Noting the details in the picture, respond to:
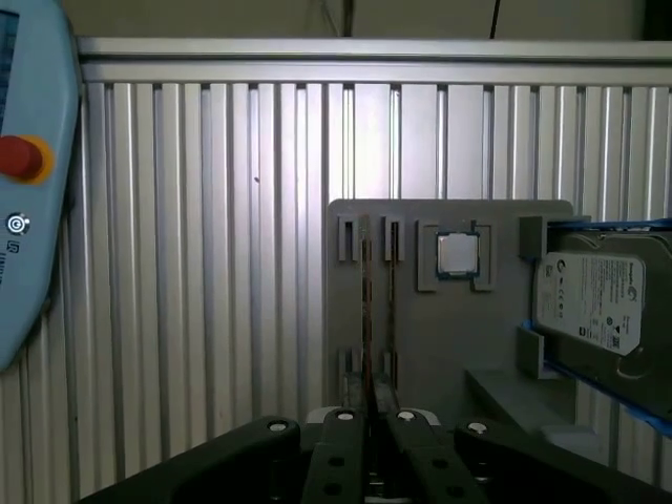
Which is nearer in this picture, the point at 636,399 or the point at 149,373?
the point at 636,399

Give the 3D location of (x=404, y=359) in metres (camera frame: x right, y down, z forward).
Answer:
(0.057, 0.086, 0.349)

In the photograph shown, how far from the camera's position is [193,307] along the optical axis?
1.152ft

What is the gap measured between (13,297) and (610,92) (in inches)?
20.11

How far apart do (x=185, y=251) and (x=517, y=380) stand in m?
0.302

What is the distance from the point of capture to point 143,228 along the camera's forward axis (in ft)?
1.136

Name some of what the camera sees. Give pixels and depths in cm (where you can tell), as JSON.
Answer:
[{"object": "ram", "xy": [366, 305]}, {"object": "grey holder", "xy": [452, 347], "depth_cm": 34.9}, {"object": "square silver processor chip", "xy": [458, 254], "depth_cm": 33.3}]

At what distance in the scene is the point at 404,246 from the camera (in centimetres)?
32.2

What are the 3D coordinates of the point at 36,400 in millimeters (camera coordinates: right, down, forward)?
(-259, 124, 353)

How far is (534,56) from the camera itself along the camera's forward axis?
0.340 metres

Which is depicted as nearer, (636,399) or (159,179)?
(636,399)

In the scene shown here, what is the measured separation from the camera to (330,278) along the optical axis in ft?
1.131

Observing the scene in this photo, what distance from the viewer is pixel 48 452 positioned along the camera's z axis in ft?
1.172

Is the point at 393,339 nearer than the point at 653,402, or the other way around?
the point at 653,402

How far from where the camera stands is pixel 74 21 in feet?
1.159

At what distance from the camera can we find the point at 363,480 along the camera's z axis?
3.28 inches

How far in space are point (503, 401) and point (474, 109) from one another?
0.231 m

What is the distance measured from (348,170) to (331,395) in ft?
0.618
